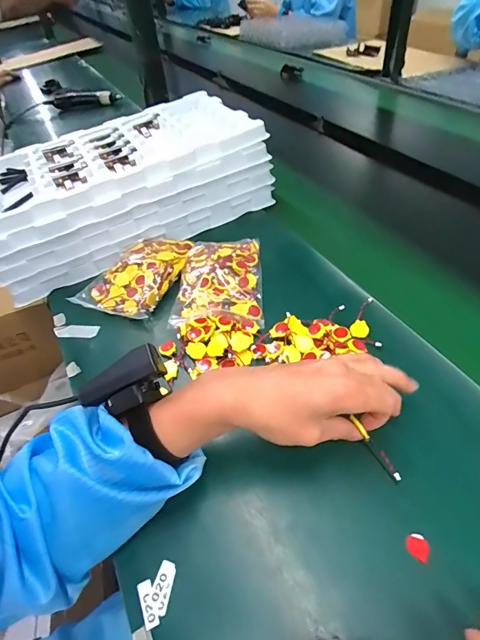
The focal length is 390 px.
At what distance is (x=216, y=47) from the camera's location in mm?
1497

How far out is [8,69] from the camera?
5.570ft

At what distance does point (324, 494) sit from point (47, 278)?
1.532 feet

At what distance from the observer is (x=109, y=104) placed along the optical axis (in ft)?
3.90

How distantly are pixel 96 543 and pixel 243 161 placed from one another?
0.51m

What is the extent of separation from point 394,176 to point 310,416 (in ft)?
2.50

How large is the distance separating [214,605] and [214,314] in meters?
0.29

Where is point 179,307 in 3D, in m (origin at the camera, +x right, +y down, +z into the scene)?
(-0.076, -0.015, 0.492)

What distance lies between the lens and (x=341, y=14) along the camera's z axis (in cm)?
161.4

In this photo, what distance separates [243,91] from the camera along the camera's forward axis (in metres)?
1.18

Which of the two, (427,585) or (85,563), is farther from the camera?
(85,563)

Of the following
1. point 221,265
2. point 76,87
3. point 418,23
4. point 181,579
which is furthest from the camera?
point 418,23

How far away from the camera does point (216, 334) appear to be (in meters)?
0.46

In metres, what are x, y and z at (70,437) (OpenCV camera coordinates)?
(-0.141, 0.098, 0.323)

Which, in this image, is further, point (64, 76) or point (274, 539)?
point (64, 76)

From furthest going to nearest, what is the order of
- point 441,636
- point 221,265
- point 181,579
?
point 221,265, point 181,579, point 441,636

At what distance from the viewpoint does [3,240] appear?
51.0 cm

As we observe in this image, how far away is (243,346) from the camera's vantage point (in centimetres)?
44.1

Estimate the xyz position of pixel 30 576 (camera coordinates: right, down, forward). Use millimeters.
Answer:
(-162, 198, 301)

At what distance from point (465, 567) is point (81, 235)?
0.55 metres

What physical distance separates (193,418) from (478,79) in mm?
1194

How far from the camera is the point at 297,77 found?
47.14 inches
